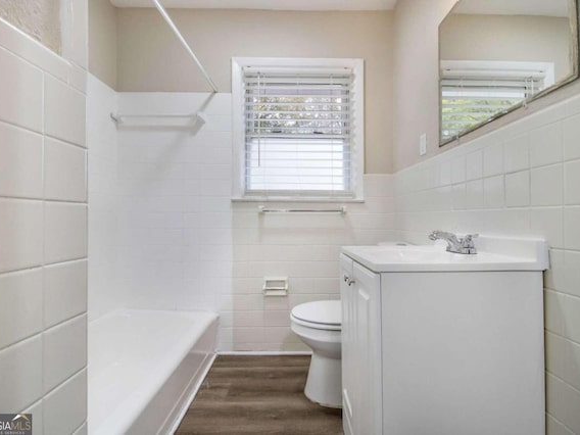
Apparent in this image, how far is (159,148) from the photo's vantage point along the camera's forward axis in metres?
2.14

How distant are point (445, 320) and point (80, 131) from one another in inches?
38.5

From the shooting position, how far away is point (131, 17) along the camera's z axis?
2140 mm

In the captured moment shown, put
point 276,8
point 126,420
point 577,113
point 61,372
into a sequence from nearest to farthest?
point 61,372, point 577,113, point 126,420, point 276,8

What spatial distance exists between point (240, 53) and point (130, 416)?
7.12ft

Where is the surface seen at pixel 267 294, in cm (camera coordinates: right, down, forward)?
(-16, 55, 208)

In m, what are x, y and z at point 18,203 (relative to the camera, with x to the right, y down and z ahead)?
(-0.41, -0.02, 0.45)

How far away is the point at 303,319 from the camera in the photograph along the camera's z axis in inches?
58.8

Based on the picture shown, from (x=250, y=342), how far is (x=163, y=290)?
2.38 ft

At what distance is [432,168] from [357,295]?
899mm

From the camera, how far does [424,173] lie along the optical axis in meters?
1.61

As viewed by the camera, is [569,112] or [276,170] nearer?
[569,112]

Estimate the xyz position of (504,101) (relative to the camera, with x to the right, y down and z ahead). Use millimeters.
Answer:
(739, -399, 992)

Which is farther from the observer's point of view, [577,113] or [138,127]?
[138,127]

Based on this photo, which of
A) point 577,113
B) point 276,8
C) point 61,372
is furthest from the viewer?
point 276,8

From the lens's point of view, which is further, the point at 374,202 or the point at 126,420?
the point at 374,202

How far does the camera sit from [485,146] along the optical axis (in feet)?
3.54

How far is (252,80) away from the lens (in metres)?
2.15

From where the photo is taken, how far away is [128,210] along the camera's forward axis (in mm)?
2129

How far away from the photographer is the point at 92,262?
1869mm

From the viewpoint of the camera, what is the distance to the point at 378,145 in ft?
7.02

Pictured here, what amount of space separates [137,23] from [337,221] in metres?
2.04

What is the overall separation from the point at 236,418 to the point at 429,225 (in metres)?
1.37
